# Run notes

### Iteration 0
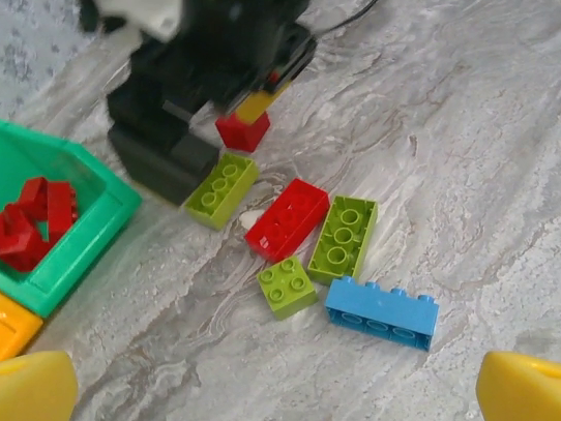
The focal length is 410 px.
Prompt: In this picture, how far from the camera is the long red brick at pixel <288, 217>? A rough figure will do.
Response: The distance from the camera to the long red brick at pixel <288, 217> is 30 centimeters.

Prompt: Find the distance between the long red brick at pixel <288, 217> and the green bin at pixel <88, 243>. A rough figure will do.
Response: From the long red brick at pixel <288, 217> to the green bin at pixel <88, 243> it is 16 centimeters.

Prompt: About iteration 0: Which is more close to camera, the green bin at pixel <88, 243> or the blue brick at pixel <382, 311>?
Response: Between the green bin at pixel <88, 243> and the blue brick at pixel <382, 311>, the lens is nearest to the blue brick.

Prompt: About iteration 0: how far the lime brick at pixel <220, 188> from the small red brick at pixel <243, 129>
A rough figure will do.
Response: The 3D distance between the lime brick at pixel <220, 188> and the small red brick at pixel <243, 129> comes to 6 centimeters.


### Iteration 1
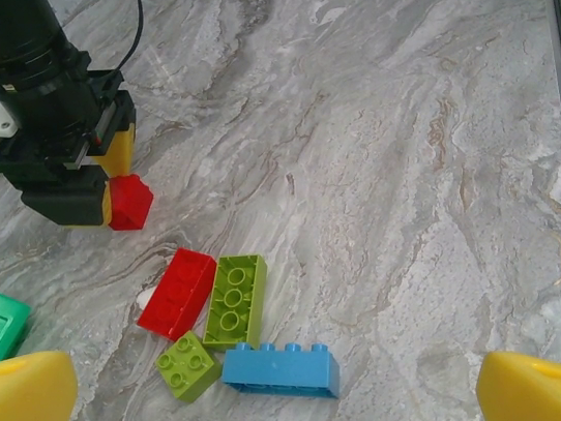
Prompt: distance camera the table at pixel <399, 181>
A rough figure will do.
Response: From the lens, the table at pixel <399, 181> is about 31 centimeters away.


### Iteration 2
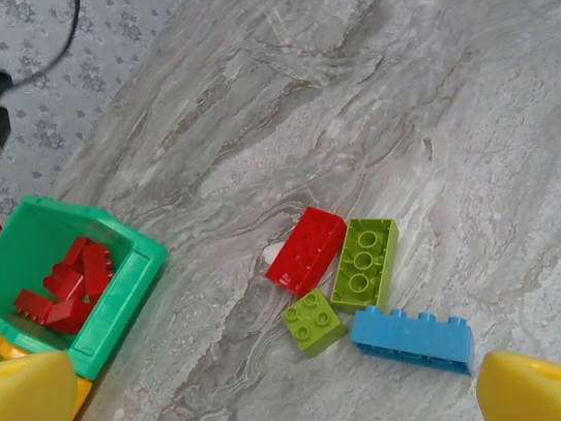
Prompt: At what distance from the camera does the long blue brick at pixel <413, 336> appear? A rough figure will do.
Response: Seen from the camera, the long blue brick at pixel <413, 336> lies at a depth of 22 centimeters.

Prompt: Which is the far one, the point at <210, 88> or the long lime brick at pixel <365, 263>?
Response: Comparing the long lime brick at pixel <365, 263> and the point at <210, 88>, the more distant object is the point at <210, 88>.

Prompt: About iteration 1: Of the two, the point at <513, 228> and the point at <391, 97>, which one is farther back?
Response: Looking at the point at <513, 228> and the point at <391, 97>, the one further back is the point at <391, 97>.

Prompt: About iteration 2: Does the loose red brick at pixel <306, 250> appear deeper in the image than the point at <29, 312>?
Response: Nope.

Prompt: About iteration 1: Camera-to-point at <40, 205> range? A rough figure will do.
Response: The point at <40, 205> is at a depth of 30 centimeters.

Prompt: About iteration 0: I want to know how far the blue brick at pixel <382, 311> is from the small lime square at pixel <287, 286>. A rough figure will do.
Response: The distance separating the blue brick at pixel <382, 311> and the small lime square at pixel <287, 286> is roughly 7 centimeters.

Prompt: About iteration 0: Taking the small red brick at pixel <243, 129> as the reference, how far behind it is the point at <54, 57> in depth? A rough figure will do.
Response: Relative to the camera, the point at <54, 57> is deeper than the small red brick at pixel <243, 129> by 22 centimeters.

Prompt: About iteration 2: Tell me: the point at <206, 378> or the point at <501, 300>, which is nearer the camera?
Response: In the comparison between the point at <206, 378> and the point at <501, 300>, the closer to the camera is the point at <501, 300>.

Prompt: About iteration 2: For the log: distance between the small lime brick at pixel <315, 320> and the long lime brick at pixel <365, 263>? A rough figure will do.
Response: Straight-line distance, the small lime brick at pixel <315, 320> to the long lime brick at pixel <365, 263>: 5 centimeters.

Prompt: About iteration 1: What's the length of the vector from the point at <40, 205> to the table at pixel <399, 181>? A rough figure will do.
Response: The distance of the point at <40, 205> from the table at pixel <399, 181> is about 27 centimeters.

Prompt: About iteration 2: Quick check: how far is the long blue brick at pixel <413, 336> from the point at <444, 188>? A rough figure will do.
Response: The distance from the long blue brick at pixel <413, 336> to the point at <444, 188> is 12 centimeters.

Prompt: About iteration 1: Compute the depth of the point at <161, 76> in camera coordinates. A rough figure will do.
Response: The camera sees the point at <161, 76> at a depth of 50 centimeters.

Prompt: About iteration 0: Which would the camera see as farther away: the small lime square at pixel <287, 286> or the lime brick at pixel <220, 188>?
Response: Of the small lime square at pixel <287, 286> and the lime brick at pixel <220, 188>, the more distant from the viewpoint is the lime brick.

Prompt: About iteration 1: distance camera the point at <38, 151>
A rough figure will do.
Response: The point at <38, 151> sits 27 centimeters from the camera.

